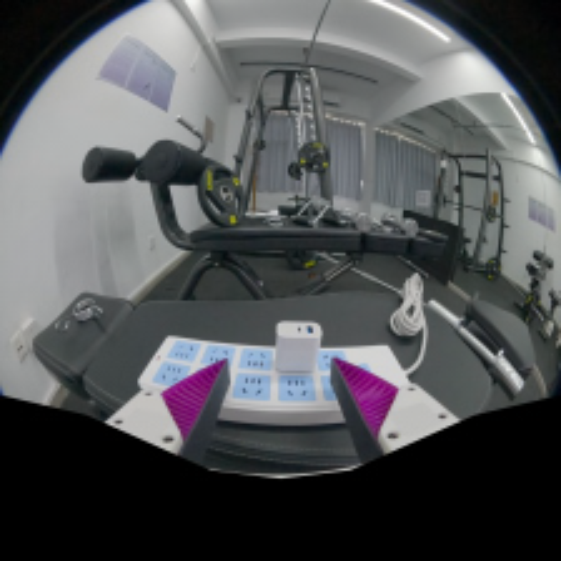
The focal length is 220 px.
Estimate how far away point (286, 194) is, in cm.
422.5
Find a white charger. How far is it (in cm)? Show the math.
Pixel: (299, 344)
Opposite edges: (276, 346), (319, 346)
Span in pixels = 319 - 276 = 43 px
Real span ≈ 4.2 cm
Distance = focal length * real span / span in pixels = 220 * 4.2 / 43 = 21.5 cm
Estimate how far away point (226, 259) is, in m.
0.909
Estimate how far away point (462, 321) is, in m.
0.408
